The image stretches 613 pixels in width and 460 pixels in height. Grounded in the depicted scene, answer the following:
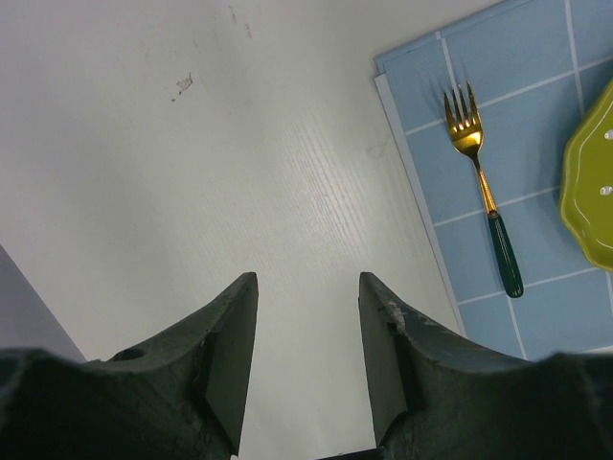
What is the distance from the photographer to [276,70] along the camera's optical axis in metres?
0.292

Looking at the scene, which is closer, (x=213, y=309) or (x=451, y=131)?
(x=213, y=309)

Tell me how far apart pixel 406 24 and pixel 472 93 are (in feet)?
0.231

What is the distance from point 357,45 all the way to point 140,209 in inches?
9.52

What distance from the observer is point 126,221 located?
1.179ft

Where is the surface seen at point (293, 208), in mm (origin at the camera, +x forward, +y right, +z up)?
(333, -17, 18)

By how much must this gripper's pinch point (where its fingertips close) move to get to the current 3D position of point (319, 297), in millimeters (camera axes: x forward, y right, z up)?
(215, 9, -47)

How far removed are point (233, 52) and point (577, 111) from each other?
10.42 inches

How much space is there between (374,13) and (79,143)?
0.275 metres

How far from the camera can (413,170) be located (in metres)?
0.307

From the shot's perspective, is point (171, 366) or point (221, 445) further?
point (221, 445)

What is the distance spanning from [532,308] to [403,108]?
216 mm

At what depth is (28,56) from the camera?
12.26 inches

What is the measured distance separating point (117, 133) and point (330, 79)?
0.193m

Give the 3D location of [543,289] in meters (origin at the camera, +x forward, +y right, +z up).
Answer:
(0.331, 0.207, -0.054)

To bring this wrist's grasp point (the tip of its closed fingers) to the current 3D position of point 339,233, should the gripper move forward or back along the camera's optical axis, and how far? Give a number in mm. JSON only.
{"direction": "forward", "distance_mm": 187}

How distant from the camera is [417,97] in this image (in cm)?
28.6

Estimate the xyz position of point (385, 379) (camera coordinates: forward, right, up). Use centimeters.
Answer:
(9.2, 1.8, -3.7)

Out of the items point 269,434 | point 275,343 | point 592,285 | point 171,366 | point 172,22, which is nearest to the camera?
point 171,366

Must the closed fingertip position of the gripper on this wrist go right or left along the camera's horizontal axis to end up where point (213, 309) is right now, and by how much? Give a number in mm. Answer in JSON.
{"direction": "left", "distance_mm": 25}

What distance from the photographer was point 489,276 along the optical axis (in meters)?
0.333

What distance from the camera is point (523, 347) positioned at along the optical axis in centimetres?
35.5

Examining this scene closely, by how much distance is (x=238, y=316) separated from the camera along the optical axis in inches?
4.11

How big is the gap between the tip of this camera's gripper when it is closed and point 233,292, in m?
0.039

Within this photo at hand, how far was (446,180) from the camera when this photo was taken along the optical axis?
307 mm

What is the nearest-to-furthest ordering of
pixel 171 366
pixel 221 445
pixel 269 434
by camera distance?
pixel 171 366 < pixel 221 445 < pixel 269 434

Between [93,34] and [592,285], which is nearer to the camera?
[93,34]
